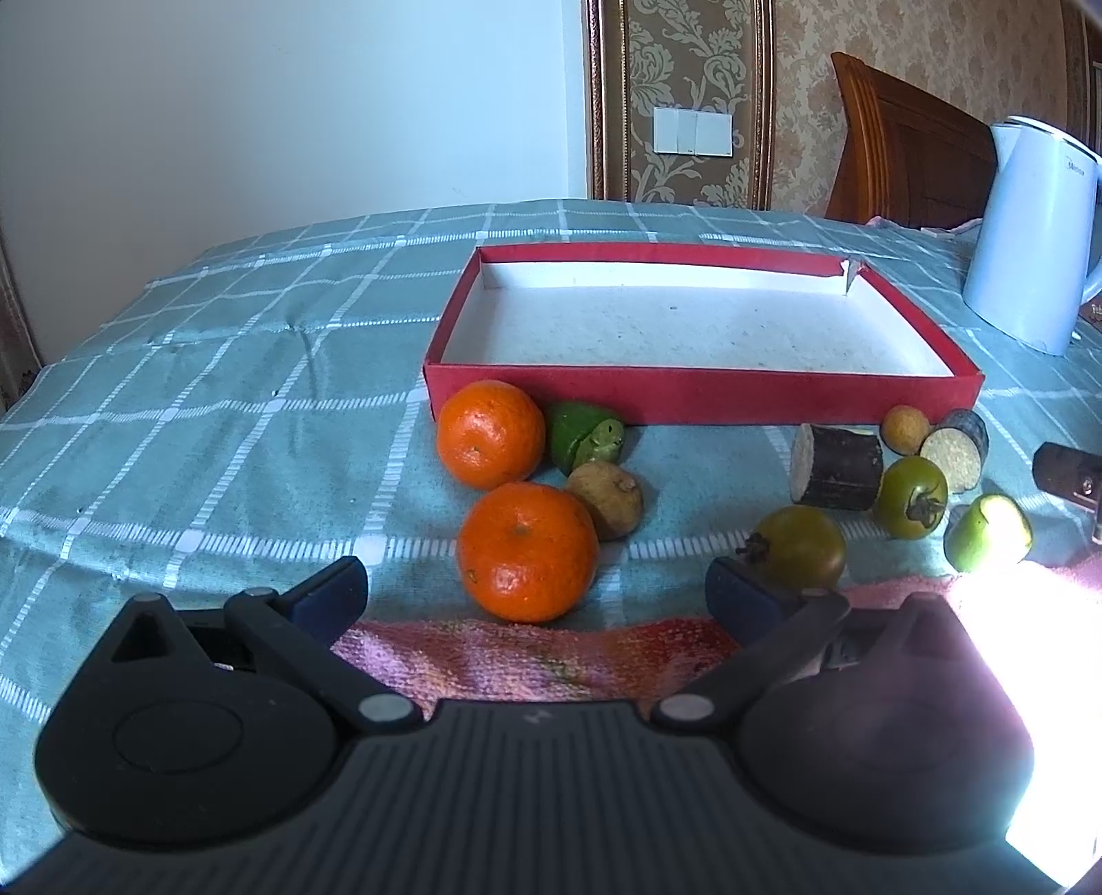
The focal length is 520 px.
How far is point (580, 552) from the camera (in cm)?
14.7
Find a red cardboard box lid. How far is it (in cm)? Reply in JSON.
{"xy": [667, 334], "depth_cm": 31.0}
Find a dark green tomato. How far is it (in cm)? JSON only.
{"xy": [912, 498], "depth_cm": 15.8}
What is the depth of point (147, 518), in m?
0.195
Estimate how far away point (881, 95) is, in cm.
79.0
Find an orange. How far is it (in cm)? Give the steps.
Pixel: (525, 551)
Endpoints: (457, 547), (597, 557)
Span in pixels = √((597 - 457)² + (557 - 547)²) = 140 px
Physical span ≈ 4.2 cm
Depth = focal length × physical span / span in pixels = 520 × 4.2 / 140 = 15.6 cm
